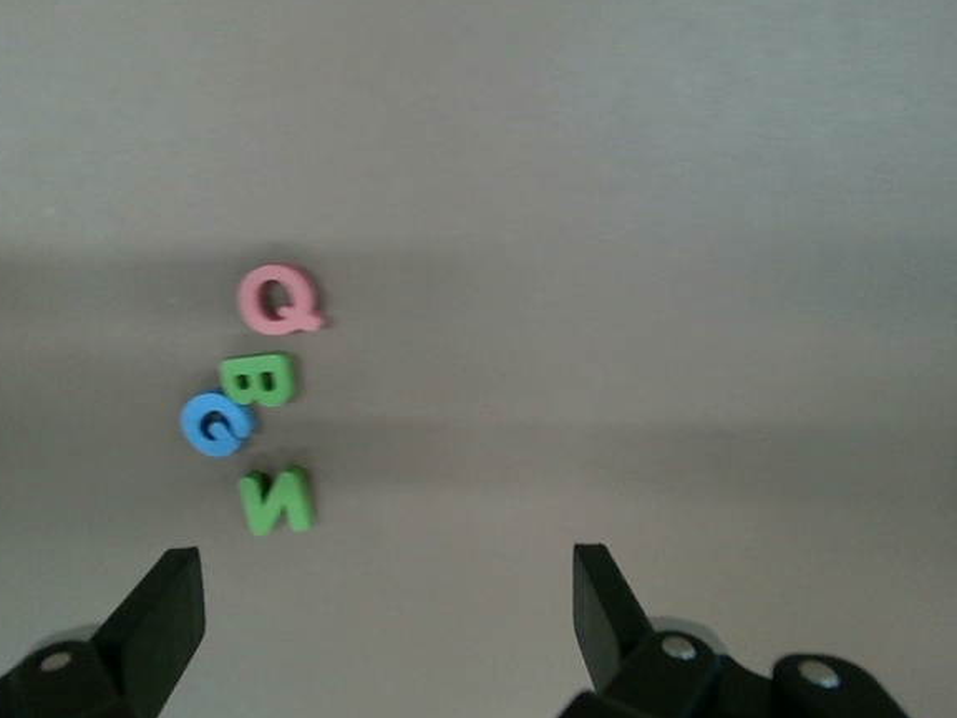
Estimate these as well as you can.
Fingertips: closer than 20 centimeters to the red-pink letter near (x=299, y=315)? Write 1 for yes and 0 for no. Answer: 1
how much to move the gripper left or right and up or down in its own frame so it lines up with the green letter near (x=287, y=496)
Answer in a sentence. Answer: Go 5.5 centimeters left and 3.7 centimeters down.
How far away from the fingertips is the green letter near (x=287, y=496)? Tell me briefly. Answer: Roughly 15.1 centimeters.
